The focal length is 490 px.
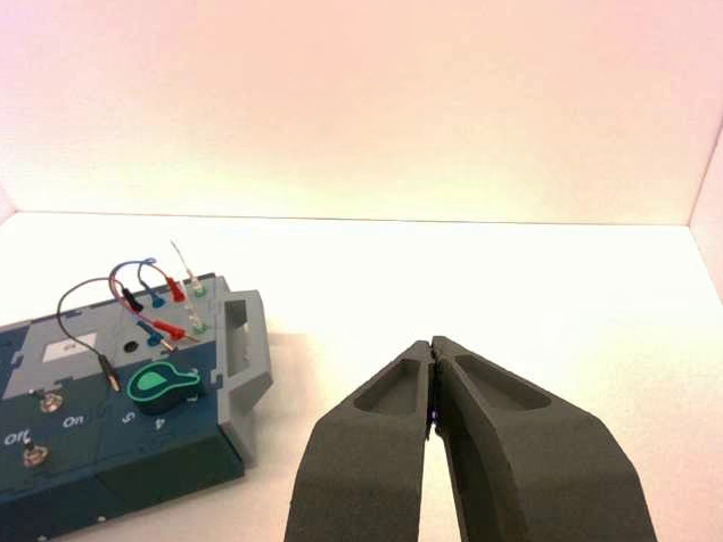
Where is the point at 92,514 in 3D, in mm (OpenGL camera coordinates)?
(-231, -211, -439)

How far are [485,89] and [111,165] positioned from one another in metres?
0.59

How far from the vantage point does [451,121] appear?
607mm

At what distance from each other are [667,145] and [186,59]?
62.1cm

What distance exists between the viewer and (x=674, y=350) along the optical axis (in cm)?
51.5

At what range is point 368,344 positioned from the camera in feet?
1.85

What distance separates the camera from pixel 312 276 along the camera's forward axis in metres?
0.66

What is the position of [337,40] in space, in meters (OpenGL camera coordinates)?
(-0.027, 0.273, -0.575)

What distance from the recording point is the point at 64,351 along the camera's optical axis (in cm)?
51.7

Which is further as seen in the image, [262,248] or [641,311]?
[262,248]

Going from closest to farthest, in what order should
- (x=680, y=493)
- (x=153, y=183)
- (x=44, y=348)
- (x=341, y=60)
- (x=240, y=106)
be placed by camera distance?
(x=680, y=493) < (x=44, y=348) < (x=341, y=60) < (x=240, y=106) < (x=153, y=183)

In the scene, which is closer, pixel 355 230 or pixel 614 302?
pixel 614 302

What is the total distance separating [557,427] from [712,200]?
670 mm

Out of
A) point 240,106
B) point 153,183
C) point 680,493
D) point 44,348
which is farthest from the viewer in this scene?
point 153,183

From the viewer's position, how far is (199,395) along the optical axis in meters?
0.45

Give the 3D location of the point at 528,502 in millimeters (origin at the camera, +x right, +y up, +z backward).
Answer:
(24, -34, -68)

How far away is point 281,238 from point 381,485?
680mm

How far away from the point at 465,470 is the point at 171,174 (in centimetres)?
76.3

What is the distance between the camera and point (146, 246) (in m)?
0.77

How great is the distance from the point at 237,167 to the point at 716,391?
670 mm

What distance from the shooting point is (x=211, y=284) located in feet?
1.83

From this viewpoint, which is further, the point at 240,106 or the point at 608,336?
the point at 240,106

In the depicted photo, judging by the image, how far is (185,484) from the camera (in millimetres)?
448
